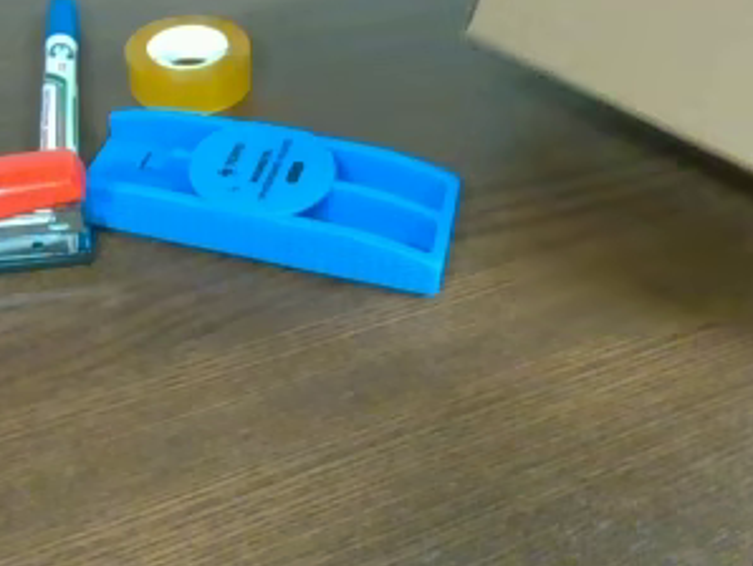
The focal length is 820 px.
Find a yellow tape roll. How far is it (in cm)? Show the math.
Pixel: (188, 51)
Edges: (127, 64), (248, 64)
Span in the image = 248 - 127 = 121 px
Physical span: about 5.2 cm
Depth = focal length * physical span / span in the image = 820 * 5.2 / 121 = 35.2 cm
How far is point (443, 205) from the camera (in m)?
0.30
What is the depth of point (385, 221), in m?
0.30
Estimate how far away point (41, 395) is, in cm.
26.4
